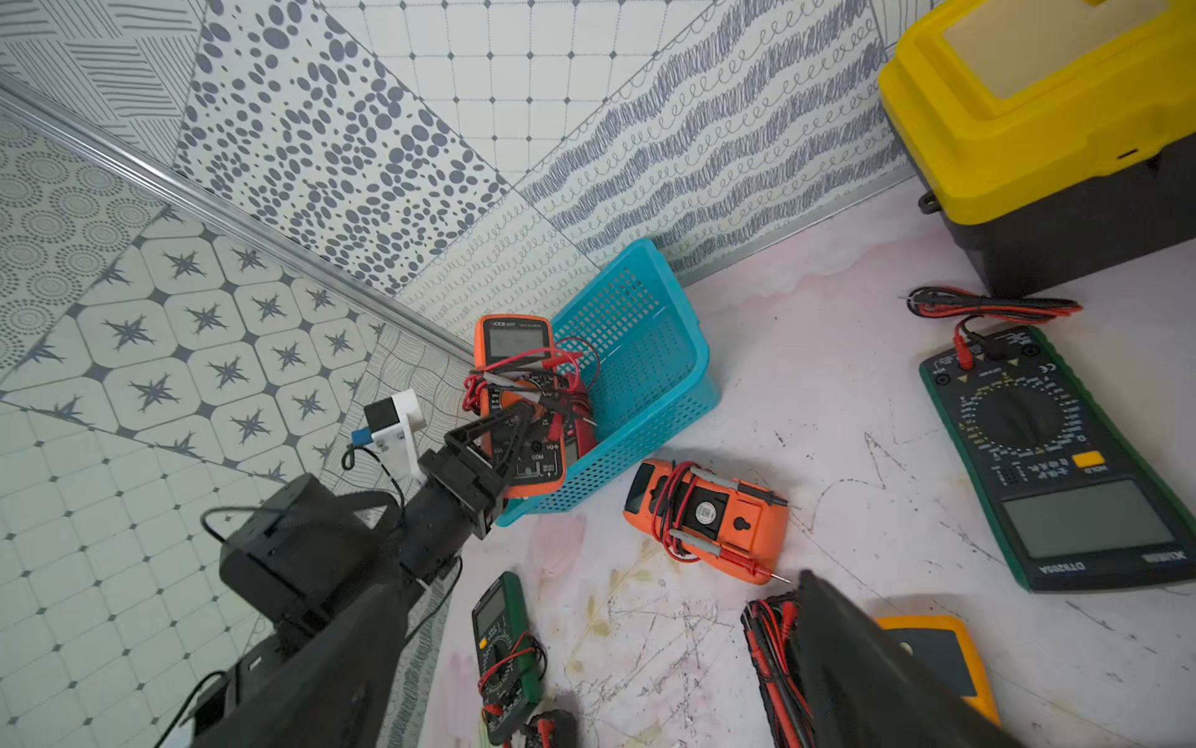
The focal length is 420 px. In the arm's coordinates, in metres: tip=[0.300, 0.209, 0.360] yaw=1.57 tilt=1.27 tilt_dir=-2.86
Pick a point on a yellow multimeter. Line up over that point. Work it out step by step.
Yellow multimeter: pixel (936, 637)
Spot straight below the gripper: (924, 701)
Offset right in the picture: about 0.027 m
Offset up in the picture: about 0.029 m
Picture right, in the arm's axes = (cos(yaw), sin(yaw)) = (cos(1.57), sin(1.57)) = (0.001, 1.000)
Picture up, in the arm's axes = (-sin(yaw), cos(yaw)) = (-1.000, 0.001)
Move = offset right * picture right + offset up * picture up = 0.027 * (0.001, 1.000) + 0.029 * (-1.000, 0.001) = (-0.029, 0.027) m
New position = tip + move = (0.300, 0.209) + (-0.029, 0.027) = (0.271, 0.236) m
Length of the move = sqrt((-0.029)^2 + 0.027^2) = 0.040 m
Lined up already (within 0.02 m)? 0.040 >= 0.02, so no
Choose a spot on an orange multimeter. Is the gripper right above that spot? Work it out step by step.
Orange multimeter: pixel (508, 336)
Spot straight below the gripper: (924, 701)
Offset right in the picture: about -0.204 m
Offset up in the picture: about 0.275 m
Picture right, in the arm's axes = (cos(yaw), sin(yaw)) = (cos(1.57), sin(1.57)) = (0.001, 1.000)
Picture up, in the arm's axes = (-sin(yaw), cos(yaw)) = (-1.000, 0.001)
Move = offset right * picture right + offset up * picture up = -0.204 * (0.001, 1.000) + 0.275 * (-1.000, 0.001) = (-0.275, -0.204) m
New position = tip + move = (0.300, 0.209) + (-0.275, -0.204) = (0.025, 0.005) m
Length of the move = sqrt((-0.275)^2 + (-0.204)^2) = 0.342 m
Lined up (within 0.02 m)? 0.342 >= 0.02, so no
